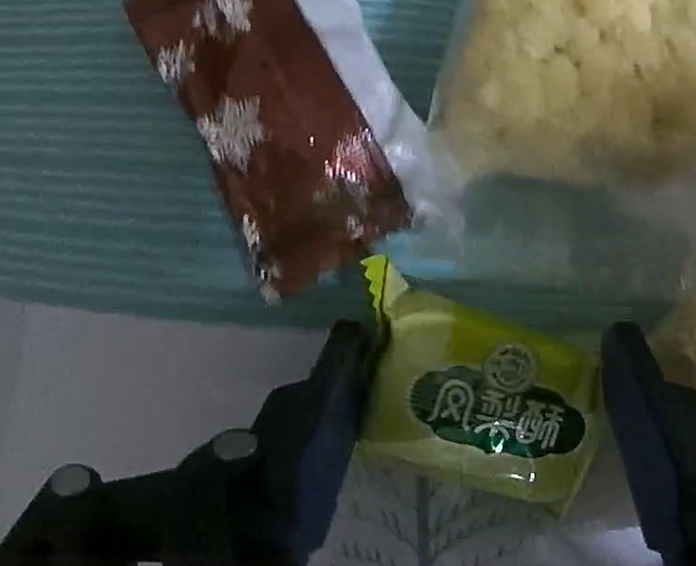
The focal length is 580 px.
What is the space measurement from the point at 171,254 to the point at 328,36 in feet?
0.204

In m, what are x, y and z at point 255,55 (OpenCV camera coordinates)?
(-0.022, -0.049, 0.122)

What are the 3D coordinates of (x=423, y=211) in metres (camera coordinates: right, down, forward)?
(0.016, -0.016, 0.124)

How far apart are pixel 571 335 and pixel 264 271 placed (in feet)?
0.239

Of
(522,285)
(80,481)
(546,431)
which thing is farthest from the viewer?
(522,285)

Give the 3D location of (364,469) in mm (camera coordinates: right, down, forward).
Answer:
(3, 44, 133)

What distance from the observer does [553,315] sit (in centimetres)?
13.2

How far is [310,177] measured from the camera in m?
0.122

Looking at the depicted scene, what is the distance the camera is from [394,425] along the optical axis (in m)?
0.112

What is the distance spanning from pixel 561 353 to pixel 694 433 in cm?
3.7

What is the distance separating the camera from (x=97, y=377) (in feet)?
0.439

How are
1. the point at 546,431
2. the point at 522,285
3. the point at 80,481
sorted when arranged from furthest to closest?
the point at 522,285 → the point at 546,431 → the point at 80,481

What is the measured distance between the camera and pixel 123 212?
0.441ft

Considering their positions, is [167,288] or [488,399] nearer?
[488,399]

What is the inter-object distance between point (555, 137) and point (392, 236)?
0.044 metres

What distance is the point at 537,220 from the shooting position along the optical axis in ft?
0.412

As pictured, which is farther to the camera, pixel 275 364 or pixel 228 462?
pixel 275 364

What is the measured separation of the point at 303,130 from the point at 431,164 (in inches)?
1.12

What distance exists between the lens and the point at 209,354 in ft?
0.439

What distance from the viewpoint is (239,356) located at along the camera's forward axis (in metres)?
0.134

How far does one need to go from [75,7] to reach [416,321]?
12.3 cm

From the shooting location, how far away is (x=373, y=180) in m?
0.120
